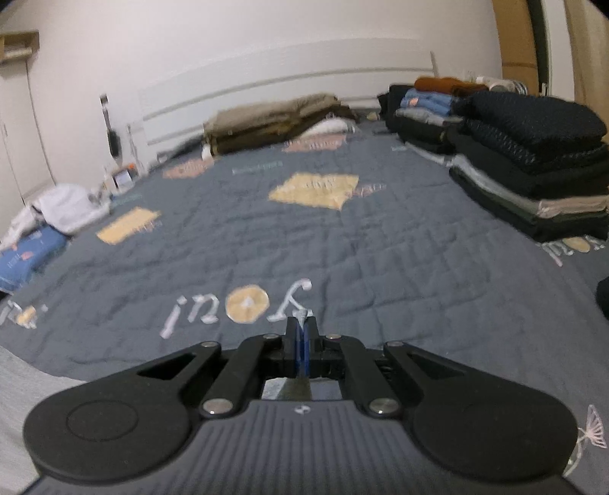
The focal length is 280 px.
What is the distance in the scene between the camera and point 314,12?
1.13 meters

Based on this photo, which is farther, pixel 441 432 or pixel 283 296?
pixel 283 296

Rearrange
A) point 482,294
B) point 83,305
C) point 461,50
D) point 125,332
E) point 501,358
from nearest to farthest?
point 501,358 < point 482,294 < point 125,332 < point 83,305 < point 461,50

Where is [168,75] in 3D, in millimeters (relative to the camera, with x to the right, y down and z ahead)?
(-797, -1085, 1310)

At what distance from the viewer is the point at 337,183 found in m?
0.69

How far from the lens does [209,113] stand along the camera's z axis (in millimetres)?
1407

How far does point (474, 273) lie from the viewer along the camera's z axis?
326mm

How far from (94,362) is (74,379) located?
0.04 m

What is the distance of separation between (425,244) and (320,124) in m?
1.00

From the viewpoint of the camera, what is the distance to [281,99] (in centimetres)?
136.8

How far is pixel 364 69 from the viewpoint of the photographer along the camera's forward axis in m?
1.28

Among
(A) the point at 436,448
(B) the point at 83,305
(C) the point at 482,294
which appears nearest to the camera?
(A) the point at 436,448

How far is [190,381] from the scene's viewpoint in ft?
0.22

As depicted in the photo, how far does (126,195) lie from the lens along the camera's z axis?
39.99 inches

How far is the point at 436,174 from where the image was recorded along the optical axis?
0.65m

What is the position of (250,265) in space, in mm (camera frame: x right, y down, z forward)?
(-79, 15, 439)

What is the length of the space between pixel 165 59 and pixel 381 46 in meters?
1.26

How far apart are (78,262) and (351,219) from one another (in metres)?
0.66

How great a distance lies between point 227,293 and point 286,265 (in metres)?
0.10

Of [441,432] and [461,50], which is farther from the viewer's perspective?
[461,50]

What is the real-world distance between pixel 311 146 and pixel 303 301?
86.5 cm

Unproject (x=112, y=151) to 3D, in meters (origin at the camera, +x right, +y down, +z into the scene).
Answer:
(-1.305, -0.720, 1.545)

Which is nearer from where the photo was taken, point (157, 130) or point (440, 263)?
point (440, 263)
